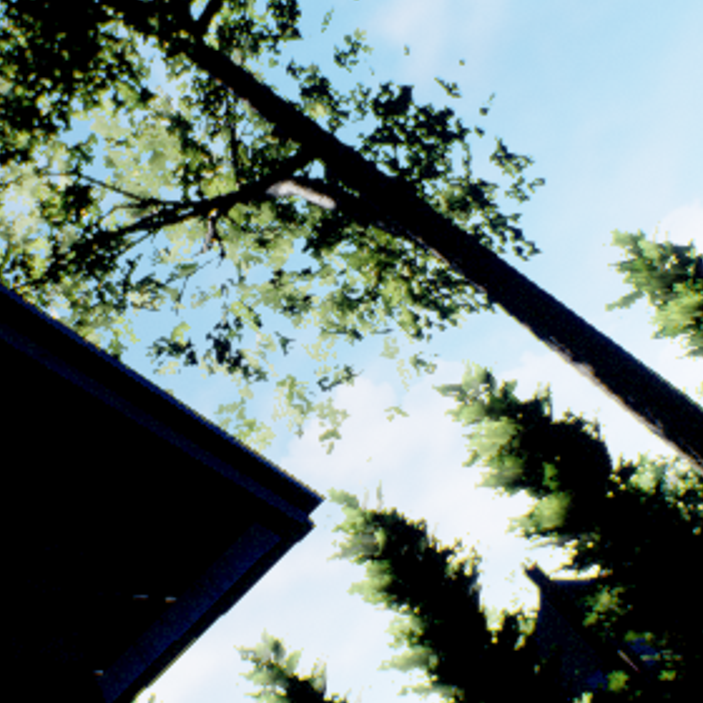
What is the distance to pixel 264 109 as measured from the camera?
1156 cm

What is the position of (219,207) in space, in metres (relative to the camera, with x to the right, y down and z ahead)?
(-2.13, -2.23, 12.19)

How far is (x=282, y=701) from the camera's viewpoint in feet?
74.7

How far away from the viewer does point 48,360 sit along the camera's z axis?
2605mm

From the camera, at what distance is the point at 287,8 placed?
15645 millimetres

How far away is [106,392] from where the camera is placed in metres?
2.81

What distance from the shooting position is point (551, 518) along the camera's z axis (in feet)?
69.8

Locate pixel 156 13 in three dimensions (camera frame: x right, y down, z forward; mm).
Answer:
(-2844, -4804, 11035)

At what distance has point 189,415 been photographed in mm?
3077

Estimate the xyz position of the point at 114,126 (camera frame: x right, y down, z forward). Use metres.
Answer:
(-5.53, -5.13, 17.63)

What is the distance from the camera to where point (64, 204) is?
14.6m

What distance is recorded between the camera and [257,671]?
2373cm
